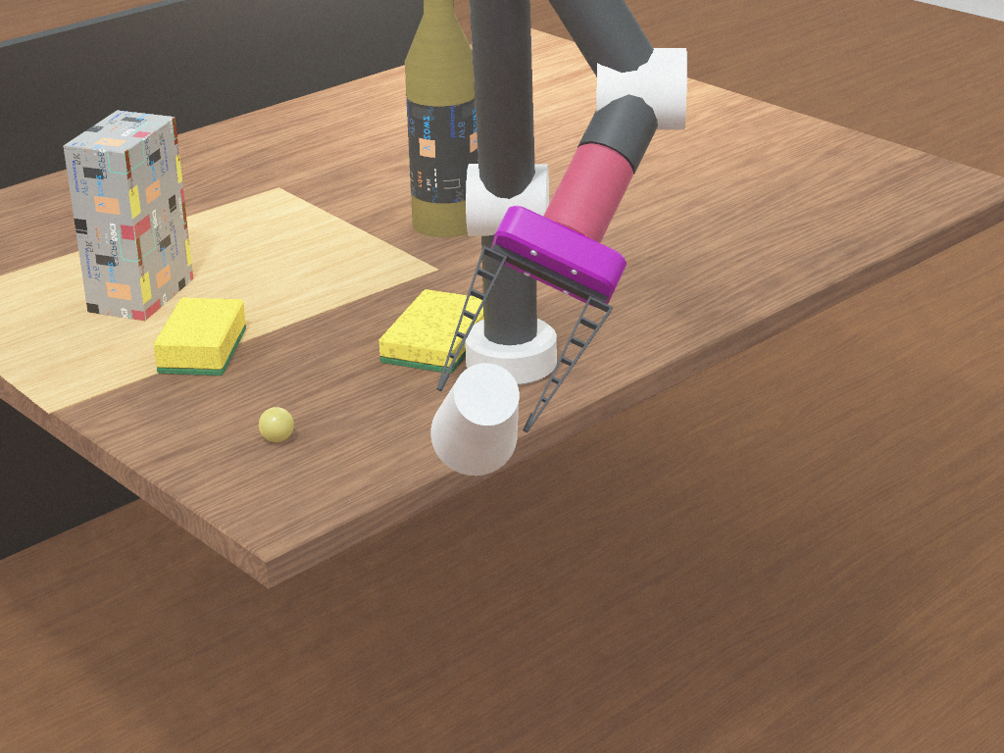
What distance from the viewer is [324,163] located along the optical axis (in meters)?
2.136

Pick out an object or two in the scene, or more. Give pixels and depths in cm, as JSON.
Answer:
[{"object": "sponge", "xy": [428, 331], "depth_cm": 169.1}, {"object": "ball", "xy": [276, 425], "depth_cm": 154.9}]

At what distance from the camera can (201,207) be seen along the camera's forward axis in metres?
2.027

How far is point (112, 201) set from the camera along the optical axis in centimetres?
172.2

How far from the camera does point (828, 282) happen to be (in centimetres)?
182.5

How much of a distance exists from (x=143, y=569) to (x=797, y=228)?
1054mm

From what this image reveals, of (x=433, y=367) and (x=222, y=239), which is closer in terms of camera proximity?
(x=433, y=367)

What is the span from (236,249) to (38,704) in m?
0.676

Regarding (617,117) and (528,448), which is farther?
(528,448)

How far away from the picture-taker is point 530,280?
63.85 inches

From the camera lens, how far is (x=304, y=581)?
2.426 meters

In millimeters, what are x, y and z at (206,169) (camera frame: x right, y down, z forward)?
(-351, -246, 2127)

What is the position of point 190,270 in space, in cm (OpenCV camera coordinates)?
(-32.2, -11.0, 185.0)

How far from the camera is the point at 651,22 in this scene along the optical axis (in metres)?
4.545

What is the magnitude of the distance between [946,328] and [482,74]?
174.3 centimetres

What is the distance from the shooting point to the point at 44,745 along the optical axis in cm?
214.1

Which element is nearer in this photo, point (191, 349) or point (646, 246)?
point (191, 349)

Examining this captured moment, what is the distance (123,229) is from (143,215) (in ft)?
0.083
